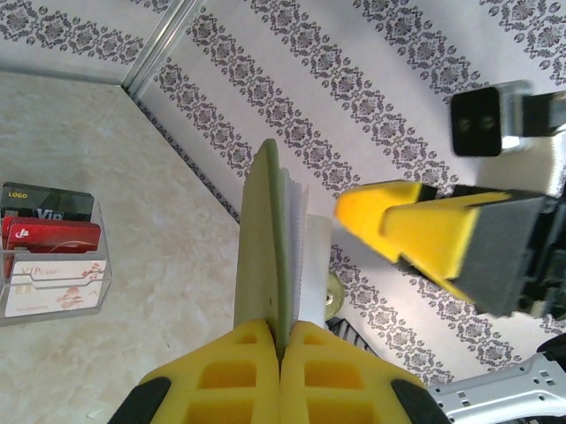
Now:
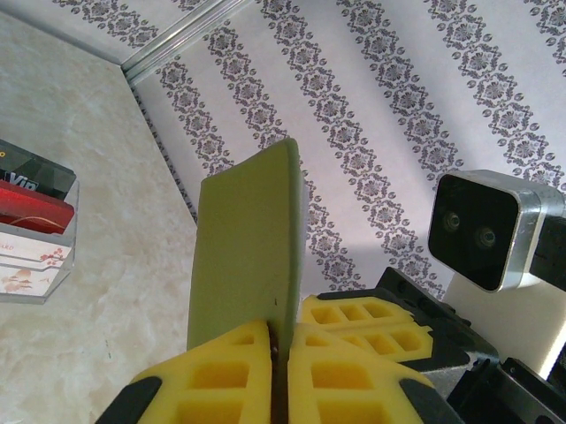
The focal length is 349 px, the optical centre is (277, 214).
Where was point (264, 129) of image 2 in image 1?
[267, 102]
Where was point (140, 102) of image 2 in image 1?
[149, 113]
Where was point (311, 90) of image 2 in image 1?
[301, 49]
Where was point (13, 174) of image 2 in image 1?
[40, 210]
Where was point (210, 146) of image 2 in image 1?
[221, 134]
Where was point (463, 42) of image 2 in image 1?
out of view
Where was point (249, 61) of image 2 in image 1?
[234, 40]
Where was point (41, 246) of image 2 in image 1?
[79, 265]
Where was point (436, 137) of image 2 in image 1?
[442, 56]
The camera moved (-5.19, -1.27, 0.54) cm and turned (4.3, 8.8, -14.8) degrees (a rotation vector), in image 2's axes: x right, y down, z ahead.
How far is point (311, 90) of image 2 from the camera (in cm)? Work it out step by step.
Same point in image 1: (301, 49)
Lens distortion: small
Corrected for the turn = (301, 49) rotated by (-4.3, -8.8, 14.8) degrees = (285, 85)
Shift in x = 285 - 311 = -26 px
Pixels from centre = 285 - 277 = 8 px
Depth = (focal length * move right - pixels from centre * move ahead) / shift = (349 * (-5.19) - 8 * 0.54) / (-26) = (-1811.31 - 4.32) / (-26) = -1815.63 / (-26) = 69.8 cm
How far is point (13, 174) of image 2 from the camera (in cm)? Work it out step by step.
Same point in image 1: (40, 210)
Lens distortion: small
Corrected for the turn = (40, 210) rotated by (-4.3, -8.8, 14.8) degrees = (-39, 162)
Shift in x = -39 - 13 = -52 px
Pixels from centre = -39 - 277 = -316 px
Depth = (focal length * move right - pixels from centre * move ahead) / shift = (349 * (-5.19) - (-316) * 0.54) / (-52) = (-1811.31 - (-170.64)) / (-52) = -1640.67 / (-52) = 31.6 cm
